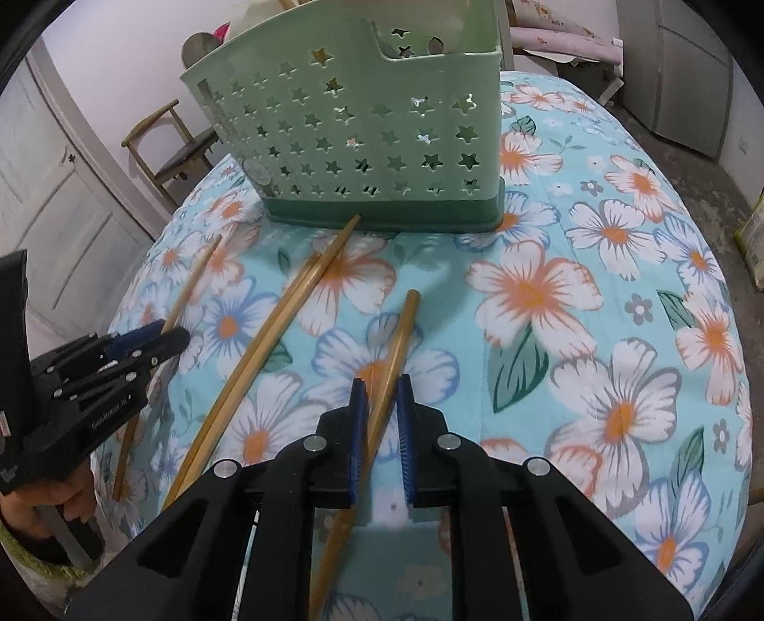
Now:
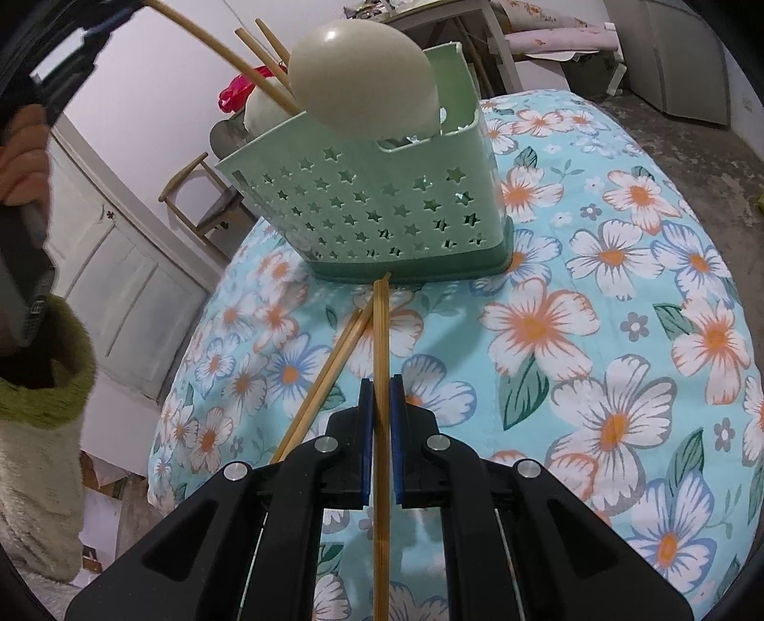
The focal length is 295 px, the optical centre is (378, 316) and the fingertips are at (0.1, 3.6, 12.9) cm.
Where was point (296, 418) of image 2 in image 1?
[230, 380]
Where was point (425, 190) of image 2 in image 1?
[423, 114]
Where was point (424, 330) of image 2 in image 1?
[396, 284]
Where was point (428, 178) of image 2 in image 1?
[431, 100]
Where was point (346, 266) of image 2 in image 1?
[308, 206]
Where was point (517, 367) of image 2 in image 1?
[511, 337]
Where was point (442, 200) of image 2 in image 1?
[441, 131]
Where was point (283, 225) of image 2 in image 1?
[244, 150]
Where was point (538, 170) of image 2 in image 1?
[536, 139]
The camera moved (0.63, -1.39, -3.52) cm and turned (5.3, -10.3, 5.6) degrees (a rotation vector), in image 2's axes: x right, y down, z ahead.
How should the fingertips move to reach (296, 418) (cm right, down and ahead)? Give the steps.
Same point in image 1: (230, 380)
Lens distortion: too large to triangulate
Depth ≈ 18.6 cm
Right of the camera ≈ -5.5 cm
Down from the camera ≈ 6.9 cm
Offset = (right, down, depth) − fingertips = (-5.5, 6.9, 18.6) − (0.1, 3.6, 12.9) = (-5.6, 3.3, 5.7) cm
Is that point where the fingertips would close? no
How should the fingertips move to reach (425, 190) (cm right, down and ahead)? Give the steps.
Same point in image 1: (423, 114)
Lens distortion: too large to triangulate
Depth ≈ 14.4 cm
Right of the camera ≈ 2.5 cm
Down from the camera ≈ -6.6 cm
Offset = (right, down, depth) − fingertips = (2.5, -6.6, 14.4) − (0.1, 3.6, 12.9) = (2.4, -10.2, 1.5) cm
Is that point where the fingertips would close? no
